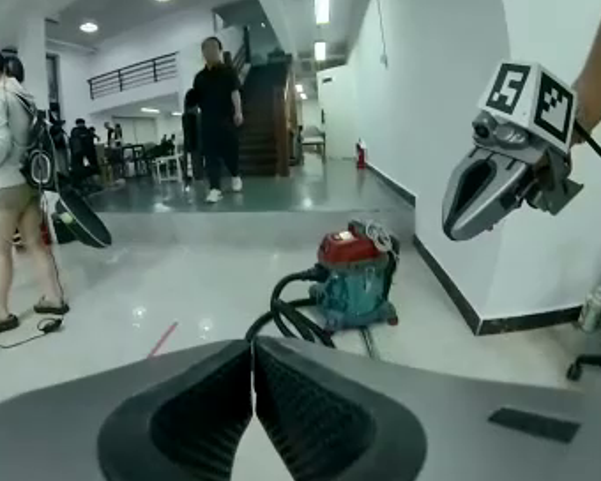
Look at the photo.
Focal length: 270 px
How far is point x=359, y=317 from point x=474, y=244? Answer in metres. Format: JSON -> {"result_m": 0.66}
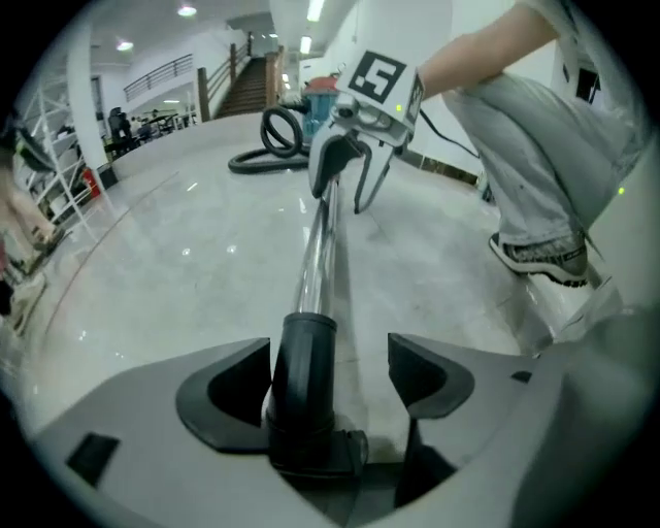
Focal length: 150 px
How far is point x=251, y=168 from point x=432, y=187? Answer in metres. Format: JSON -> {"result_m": 0.77}
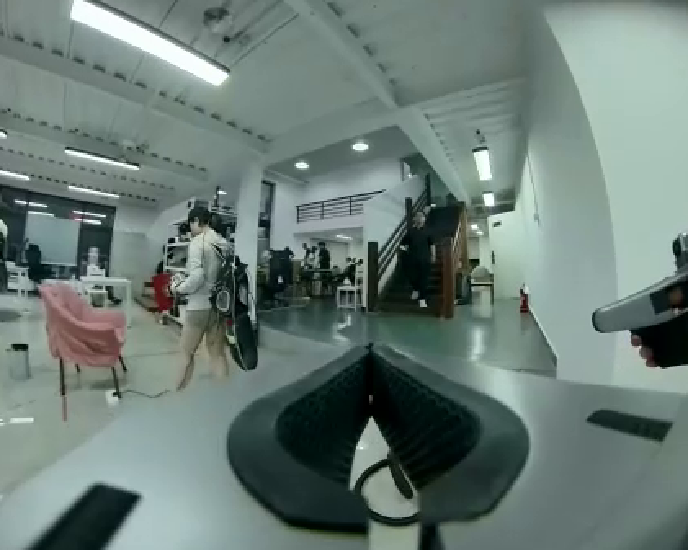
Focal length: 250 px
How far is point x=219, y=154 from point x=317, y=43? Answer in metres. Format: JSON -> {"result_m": 2.74}
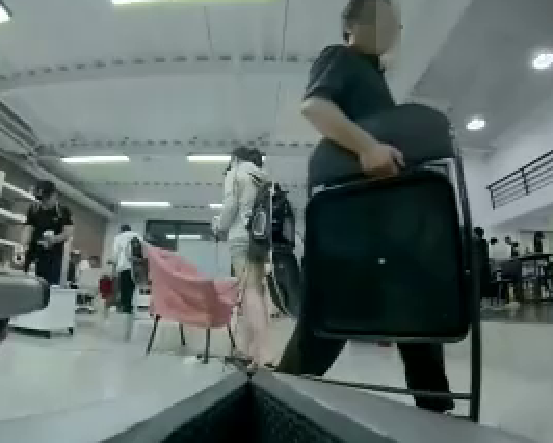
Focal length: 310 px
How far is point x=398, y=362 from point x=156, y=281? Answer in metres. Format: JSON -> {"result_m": 1.93}
